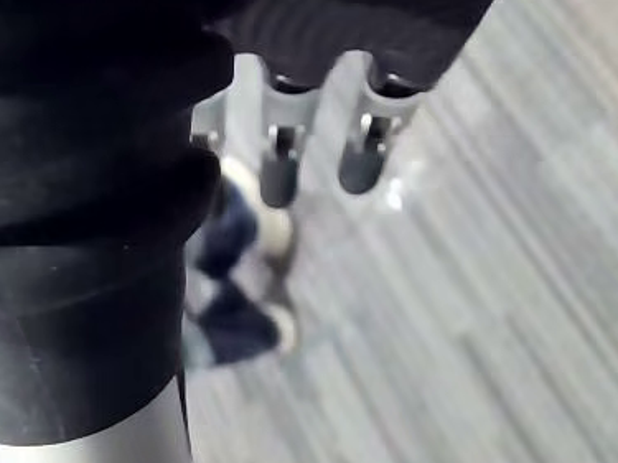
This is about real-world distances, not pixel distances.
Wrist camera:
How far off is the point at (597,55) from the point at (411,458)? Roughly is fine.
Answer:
Best guess: 59 cm.
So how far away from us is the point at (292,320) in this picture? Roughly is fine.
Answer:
I'd estimate 91 cm.
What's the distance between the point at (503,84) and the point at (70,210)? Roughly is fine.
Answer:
Approximately 65 cm.
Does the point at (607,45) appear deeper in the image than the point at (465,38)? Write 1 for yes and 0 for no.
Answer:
1
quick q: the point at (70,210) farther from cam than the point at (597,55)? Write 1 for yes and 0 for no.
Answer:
0
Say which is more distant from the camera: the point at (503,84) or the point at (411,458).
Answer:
the point at (411,458)
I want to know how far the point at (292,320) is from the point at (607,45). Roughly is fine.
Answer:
Around 61 cm, point to point.
